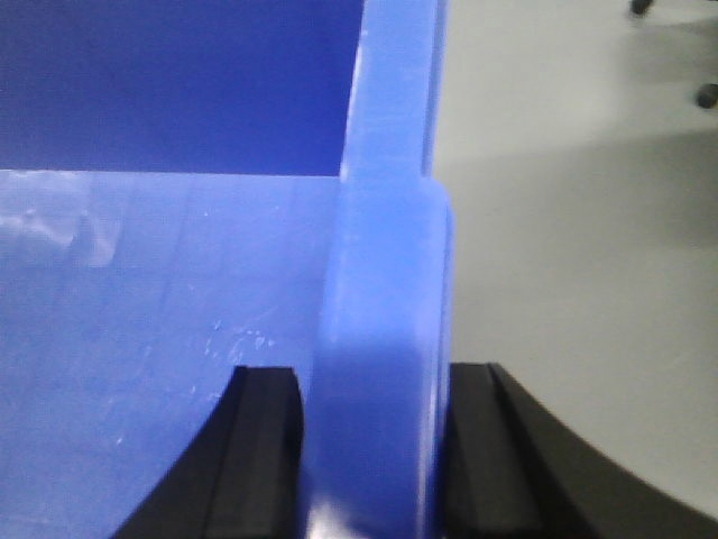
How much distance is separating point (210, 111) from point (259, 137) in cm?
2.6

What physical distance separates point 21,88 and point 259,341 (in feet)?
0.54

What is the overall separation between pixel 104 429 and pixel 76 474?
0.077ft

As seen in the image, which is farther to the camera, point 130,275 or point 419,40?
point 130,275

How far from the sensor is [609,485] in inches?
2.85

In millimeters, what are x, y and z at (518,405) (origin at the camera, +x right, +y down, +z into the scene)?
(27, 26, 95)

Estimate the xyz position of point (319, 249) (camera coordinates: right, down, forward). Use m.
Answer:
(-0.021, -0.001, 0.300)

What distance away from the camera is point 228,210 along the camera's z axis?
0.32 meters

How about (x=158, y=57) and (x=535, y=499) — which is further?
(x=158, y=57)

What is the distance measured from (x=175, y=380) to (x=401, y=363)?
205 mm

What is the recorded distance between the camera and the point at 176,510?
73 mm

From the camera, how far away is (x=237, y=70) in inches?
9.23

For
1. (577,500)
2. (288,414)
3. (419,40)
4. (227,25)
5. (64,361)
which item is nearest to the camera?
(577,500)

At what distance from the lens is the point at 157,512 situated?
0.239ft

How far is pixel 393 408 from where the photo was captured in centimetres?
9.6

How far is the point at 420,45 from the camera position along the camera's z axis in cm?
12.9

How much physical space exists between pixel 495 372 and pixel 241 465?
5.1 centimetres

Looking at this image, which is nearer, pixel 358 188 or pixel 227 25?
pixel 358 188

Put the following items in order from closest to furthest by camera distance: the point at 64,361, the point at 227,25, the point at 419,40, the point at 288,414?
the point at 288,414, the point at 419,40, the point at 227,25, the point at 64,361

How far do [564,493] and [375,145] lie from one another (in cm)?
7.2

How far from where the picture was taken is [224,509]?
74 mm

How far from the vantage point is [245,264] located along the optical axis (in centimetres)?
30.0

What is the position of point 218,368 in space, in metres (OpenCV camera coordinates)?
(-0.069, 0.057, 0.271)
